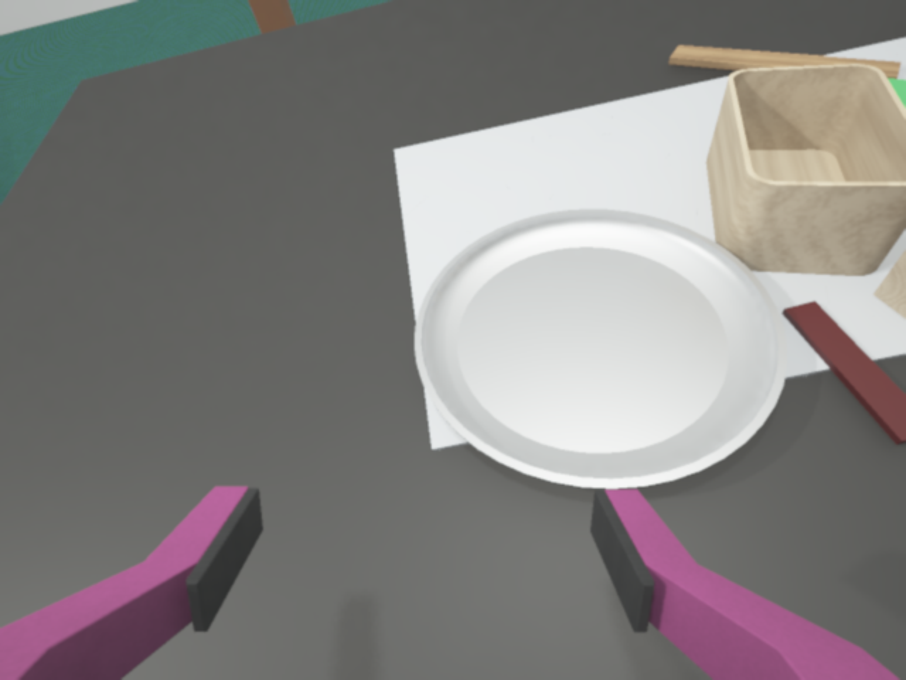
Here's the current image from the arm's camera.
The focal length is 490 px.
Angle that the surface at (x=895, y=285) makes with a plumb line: 0°
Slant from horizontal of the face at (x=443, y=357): 21°
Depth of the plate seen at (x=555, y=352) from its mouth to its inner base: 1.0 cm
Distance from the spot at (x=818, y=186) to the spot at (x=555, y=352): 12.1 cm
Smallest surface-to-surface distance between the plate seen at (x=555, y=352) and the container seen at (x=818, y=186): 0.4 cm
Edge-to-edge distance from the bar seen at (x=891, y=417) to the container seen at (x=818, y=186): 2.0 cm
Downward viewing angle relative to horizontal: 50°
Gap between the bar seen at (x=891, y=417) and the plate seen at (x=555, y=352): 1.1 cm
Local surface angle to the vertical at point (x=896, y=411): 90°
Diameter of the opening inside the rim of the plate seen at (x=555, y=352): 14.6 cm
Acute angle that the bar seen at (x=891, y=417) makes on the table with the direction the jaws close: 79°
